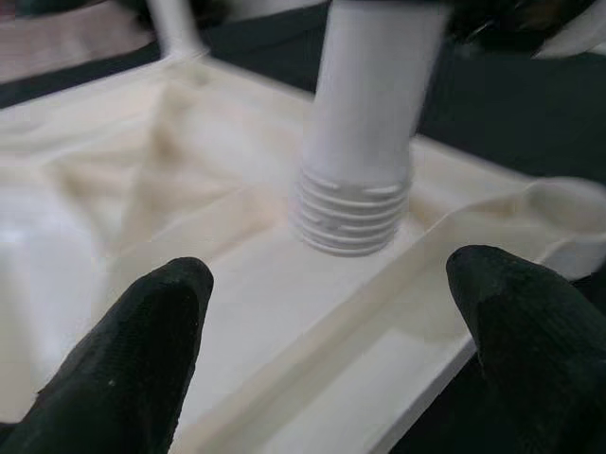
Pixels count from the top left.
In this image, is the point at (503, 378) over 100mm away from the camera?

nope

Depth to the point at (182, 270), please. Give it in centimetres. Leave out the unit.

8.8

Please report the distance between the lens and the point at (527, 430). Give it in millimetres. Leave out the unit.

68

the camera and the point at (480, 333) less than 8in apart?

yep

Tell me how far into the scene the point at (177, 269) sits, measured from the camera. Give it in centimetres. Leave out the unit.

8.8

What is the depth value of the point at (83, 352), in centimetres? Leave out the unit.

6.3

